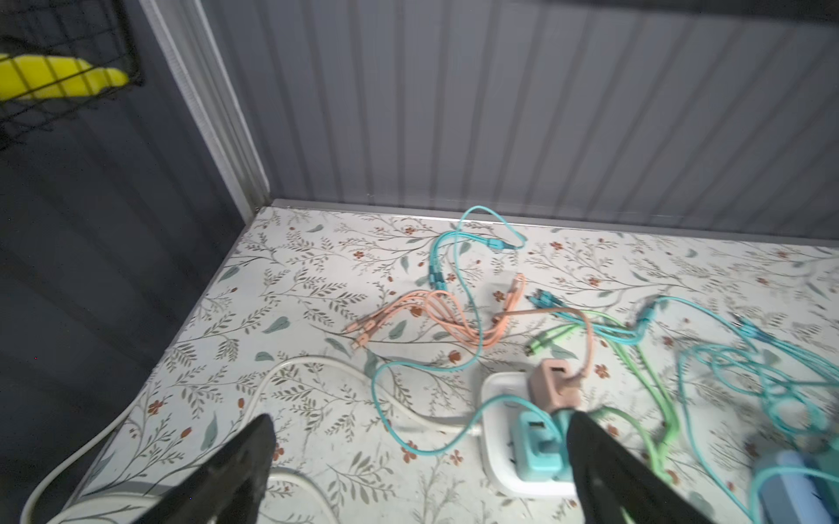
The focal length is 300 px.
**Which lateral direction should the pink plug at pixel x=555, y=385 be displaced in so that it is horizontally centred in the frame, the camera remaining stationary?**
Left.

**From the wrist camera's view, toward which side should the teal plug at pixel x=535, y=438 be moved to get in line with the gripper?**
Left.

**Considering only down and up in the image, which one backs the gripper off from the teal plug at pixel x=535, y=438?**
Up.

